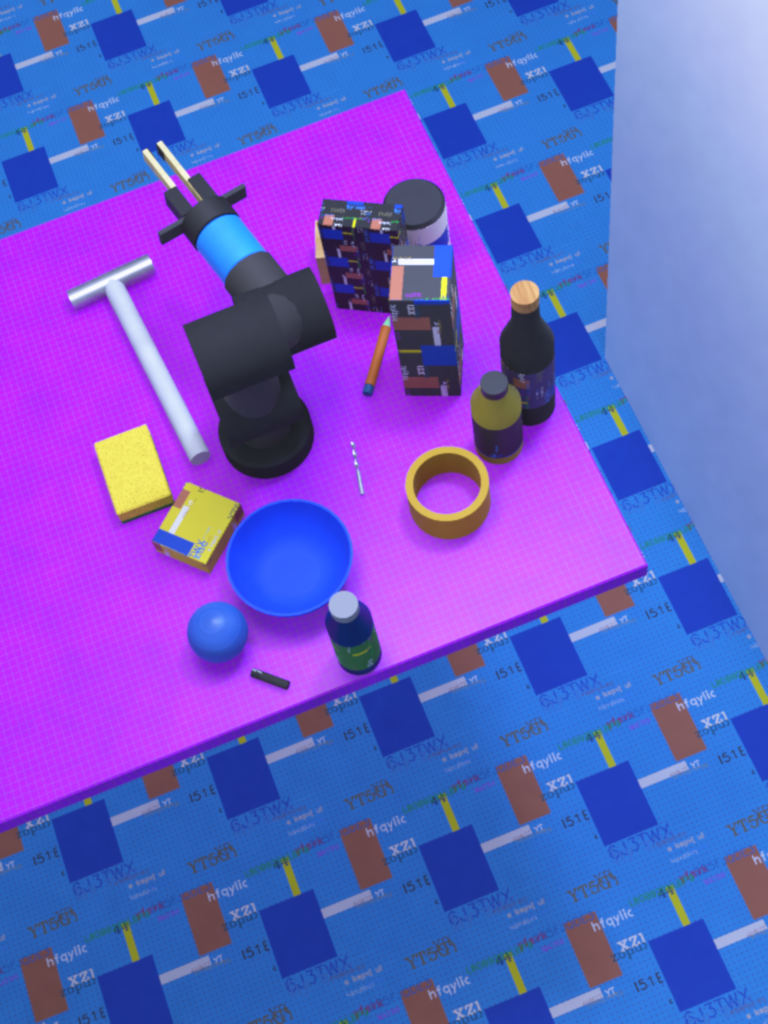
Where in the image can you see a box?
[360, 251]

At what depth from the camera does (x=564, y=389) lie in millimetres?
2905

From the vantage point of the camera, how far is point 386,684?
2.693 metres

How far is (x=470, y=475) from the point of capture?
1.832 metres

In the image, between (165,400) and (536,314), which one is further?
(165,400)

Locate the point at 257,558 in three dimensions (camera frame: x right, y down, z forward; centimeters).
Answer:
(-14.2, 5.2, 181.0)

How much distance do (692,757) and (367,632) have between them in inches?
42.81

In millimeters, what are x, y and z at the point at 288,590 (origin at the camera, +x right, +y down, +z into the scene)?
(-107, 88, 1797)

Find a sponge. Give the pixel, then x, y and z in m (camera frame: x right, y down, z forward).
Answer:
[134, 474], at (-0.287, -0.043, 1.855)

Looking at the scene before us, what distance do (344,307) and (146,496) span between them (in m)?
0.340

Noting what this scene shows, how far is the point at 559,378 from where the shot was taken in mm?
2916

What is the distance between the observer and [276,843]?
2.593m

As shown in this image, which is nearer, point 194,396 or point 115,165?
point 194,396

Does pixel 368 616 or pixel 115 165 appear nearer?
pixel 368 616

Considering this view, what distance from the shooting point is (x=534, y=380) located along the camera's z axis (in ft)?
5.808

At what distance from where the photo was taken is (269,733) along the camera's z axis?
267.6cm

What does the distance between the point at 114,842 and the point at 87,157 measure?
141.3 cm

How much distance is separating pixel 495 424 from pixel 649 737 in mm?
1012

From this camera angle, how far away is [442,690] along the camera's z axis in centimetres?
267.8
